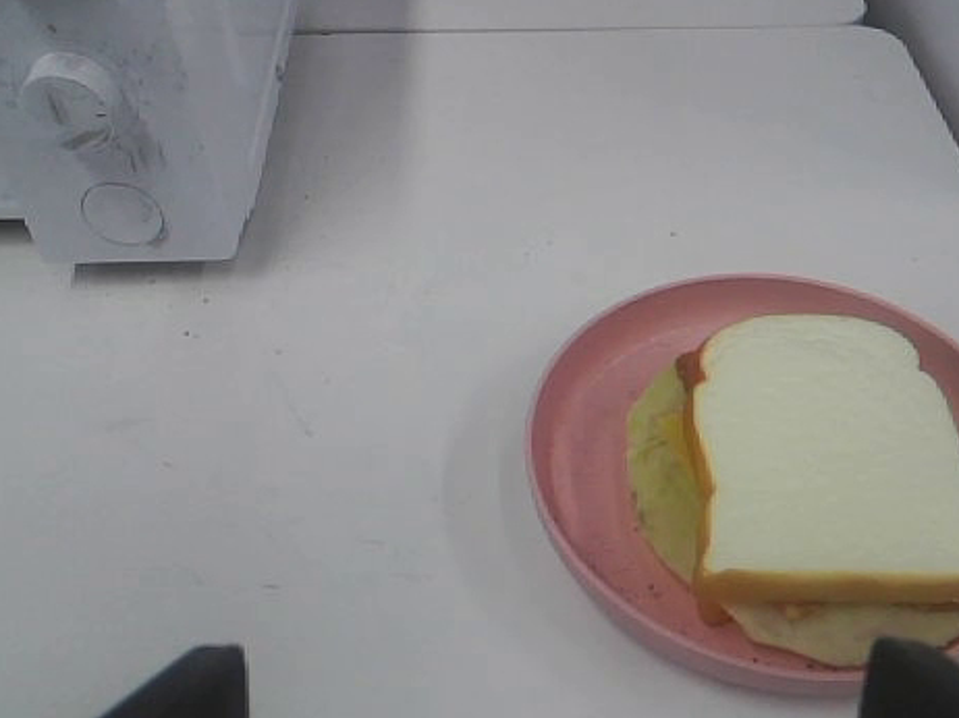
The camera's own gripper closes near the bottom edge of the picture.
Where does the round pink plate at pixel (586, 436) sit, left or right, with respect to the gripper?
right

How distant is the sandwich at pixel (839, 467) from the gripper fingertips?
approx. 28.2 cm

Tool tip moves 20 cm along its heading. Still short of the round pink plate at pixel (586, 436) afterwards? Write 1 for yes and 0 for no.
1

